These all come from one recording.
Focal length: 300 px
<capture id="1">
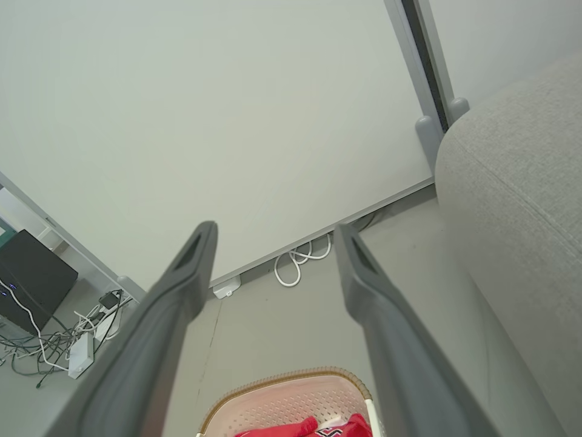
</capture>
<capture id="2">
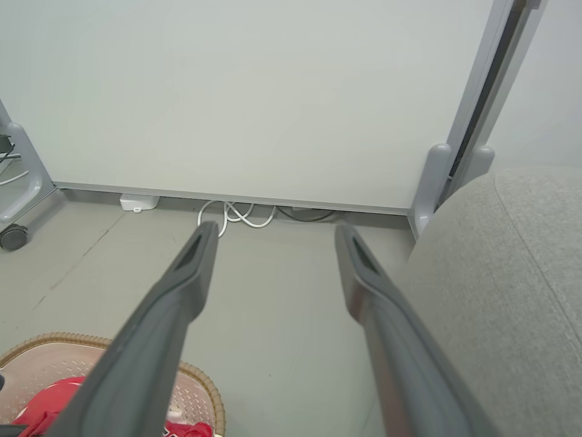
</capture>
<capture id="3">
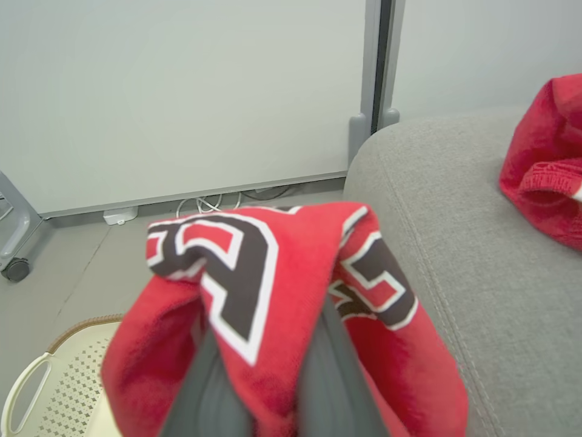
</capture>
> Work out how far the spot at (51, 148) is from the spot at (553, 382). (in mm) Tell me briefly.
Straight-line distance, the spot at (51, 148) to the spot at (553, 382): 965mm.
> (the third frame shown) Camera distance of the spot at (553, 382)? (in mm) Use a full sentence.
From where the picture was taken, the spot at (553, 382) is about 178mm away.
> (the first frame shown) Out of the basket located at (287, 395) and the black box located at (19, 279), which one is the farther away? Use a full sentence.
Between the black box located at (19, 279) and the basket located at (287, 395), the one that lies farther from the camera is the black box.
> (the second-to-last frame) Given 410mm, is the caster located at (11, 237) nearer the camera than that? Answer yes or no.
no
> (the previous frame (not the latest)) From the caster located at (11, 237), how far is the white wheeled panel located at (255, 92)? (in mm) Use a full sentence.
Going straight from the caster located at (11, 237) to the white wheeled panel located at (255, 92) covers 668mm.
